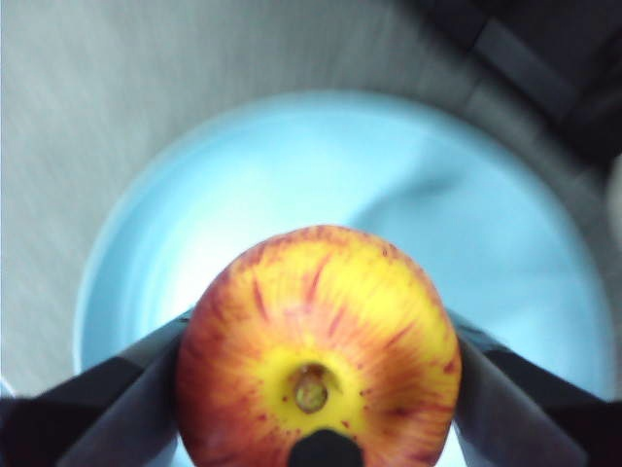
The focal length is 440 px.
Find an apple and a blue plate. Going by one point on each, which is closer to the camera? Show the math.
Apple: at (323, 331), depth ≈ 8.8 cm
Blue plate: at (390, 167), depth ≈ 18.6 cm
Comparison: 8.8 < 18.6
Answer: apple
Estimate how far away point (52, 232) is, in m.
0.21
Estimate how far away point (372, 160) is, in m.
0.19
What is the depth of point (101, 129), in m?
0.21
